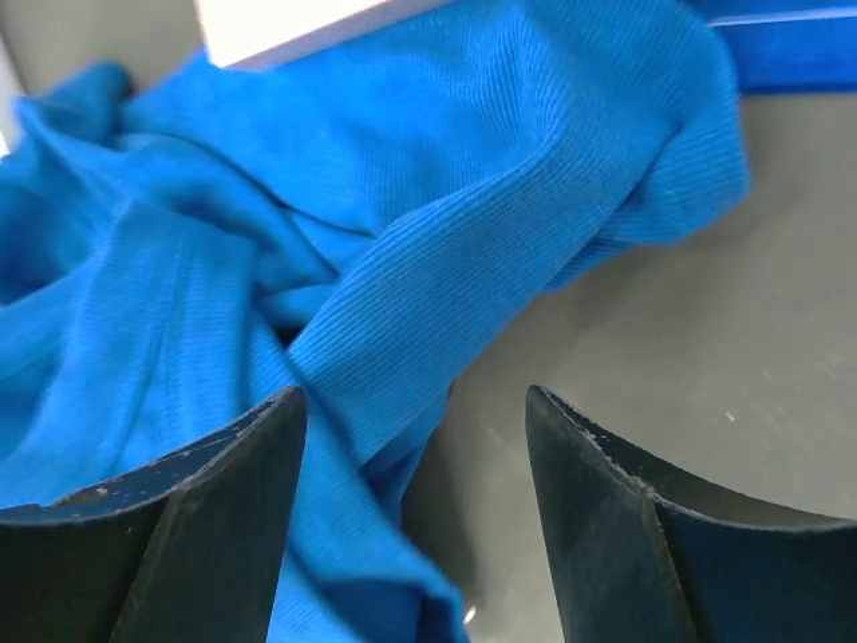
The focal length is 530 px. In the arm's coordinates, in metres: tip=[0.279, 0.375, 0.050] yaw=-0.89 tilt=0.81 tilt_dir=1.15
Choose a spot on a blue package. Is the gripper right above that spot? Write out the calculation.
Blue package: at (793, 46)
Spot straight below the gripper: (415, 397)
Error right in the image ≈ 0.085 m
Error up in the image ≈ 0.088 m
Image right, in the arm's axes = (cos(yaw), sin(yaw)) = (cos(-0.89), sin(-0.89)) = (0.629, -0.777)
Image up, in the arm's axes = (-sin(yaw), cos(yaw)) = (0.777, 0.629)
Move = error right × image right + error up × image up = 0.085 × (0.629, -0.777) + 0.088 × (0.777, 0.629) = (0.122, -0.011) m
Goal = tip + move = (0.279, 0.375) + (0.122, -0.011) = (0.401, 0.364) m
Length of the move = √(0.122² + (-0.011)²) = 0.122 m
Lined up (within 0.02 m)? 0.122 ≥ 0.02, so no
